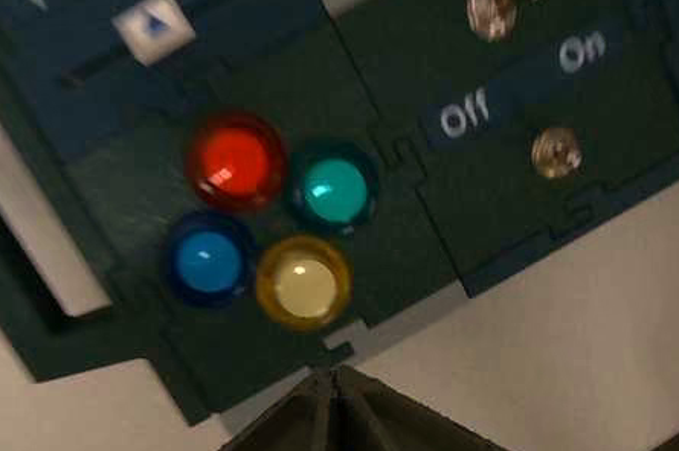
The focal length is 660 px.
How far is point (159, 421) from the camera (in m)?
0.323
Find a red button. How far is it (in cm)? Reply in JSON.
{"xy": [235, 162], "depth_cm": 21.0}
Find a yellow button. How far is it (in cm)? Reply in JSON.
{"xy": [302, 285], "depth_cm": 22.1}
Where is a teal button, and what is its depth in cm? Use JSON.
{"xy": [333, 189], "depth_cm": 21.5}
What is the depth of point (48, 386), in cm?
31.3
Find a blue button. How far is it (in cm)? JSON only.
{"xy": [208, 259], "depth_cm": 21.5}
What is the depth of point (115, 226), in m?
0.218
